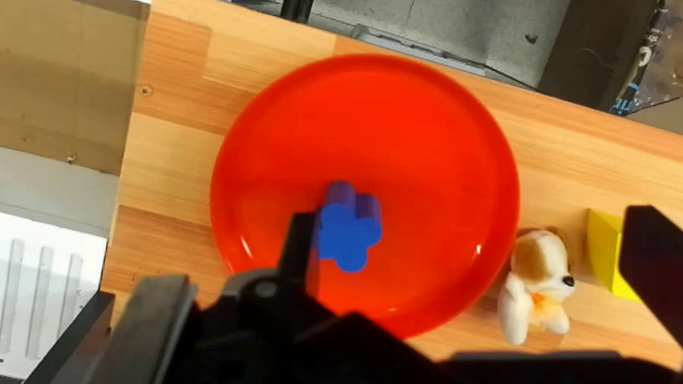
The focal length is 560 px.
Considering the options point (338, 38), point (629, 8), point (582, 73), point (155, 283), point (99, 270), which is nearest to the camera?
point (155, 283)

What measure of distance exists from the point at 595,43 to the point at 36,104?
620mm

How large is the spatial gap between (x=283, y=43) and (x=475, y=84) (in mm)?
117

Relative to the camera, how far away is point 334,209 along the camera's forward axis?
11.98 inches

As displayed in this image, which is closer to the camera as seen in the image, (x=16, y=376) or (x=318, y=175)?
(x=318, y=175)

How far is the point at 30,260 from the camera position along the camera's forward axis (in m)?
0.366

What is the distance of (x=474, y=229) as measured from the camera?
13.82 inches

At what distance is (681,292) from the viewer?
12.8cm

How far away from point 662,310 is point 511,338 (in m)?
0.217

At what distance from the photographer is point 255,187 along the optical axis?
13.53 inches

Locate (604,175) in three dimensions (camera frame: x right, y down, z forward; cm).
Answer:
(16.8, -1.0, 34.7)

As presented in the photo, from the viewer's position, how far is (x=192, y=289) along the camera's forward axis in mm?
118

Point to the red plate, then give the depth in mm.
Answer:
[423,145], 335 mm

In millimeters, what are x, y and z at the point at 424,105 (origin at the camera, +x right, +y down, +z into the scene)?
(49, -51, 326)

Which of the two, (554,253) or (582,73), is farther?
(582,73)

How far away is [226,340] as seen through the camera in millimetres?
114

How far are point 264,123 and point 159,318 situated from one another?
0.768 ft

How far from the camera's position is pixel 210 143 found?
341 mm
